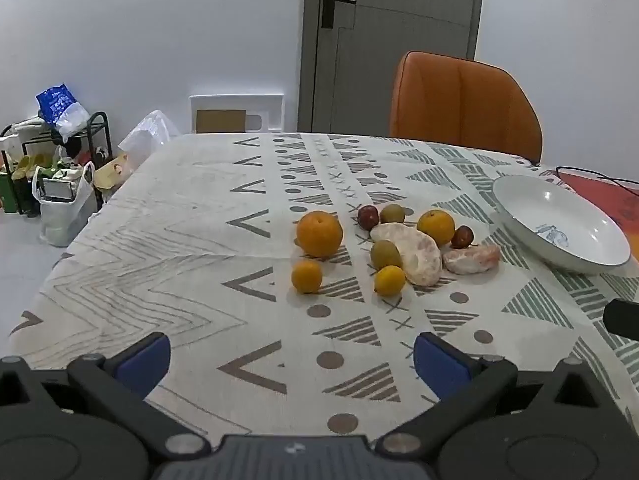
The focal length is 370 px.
Give your best guess for how wide the small orange citrus near [307, 273] is. In centimeters, please.
Answer: 2.4 cm
For a two-finger grasp, how wide is the large orange near [320, 232], in centimeters?
Answer: 4.1 cm
which is nearer, the small orange citrus near [307, 273] or the rack
Answer: The small orange citrus
